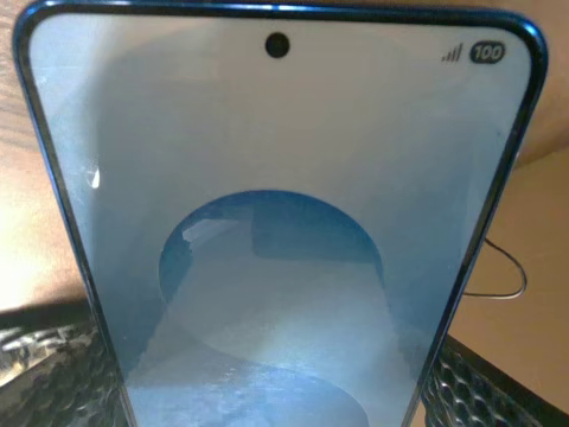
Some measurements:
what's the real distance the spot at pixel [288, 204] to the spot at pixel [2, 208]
Close to 19.3 cm.
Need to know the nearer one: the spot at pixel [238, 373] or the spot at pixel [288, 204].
I'd say the spot at pixel [288, 204].
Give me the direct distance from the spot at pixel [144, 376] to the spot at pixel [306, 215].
Approximately 5.7 cm.
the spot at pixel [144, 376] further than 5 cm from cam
yes
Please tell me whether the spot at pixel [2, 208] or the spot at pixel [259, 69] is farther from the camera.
The spot at pixel [2, 208], I'd say.
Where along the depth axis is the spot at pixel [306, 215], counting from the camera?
It's roughly 6.8 cm from the lens.
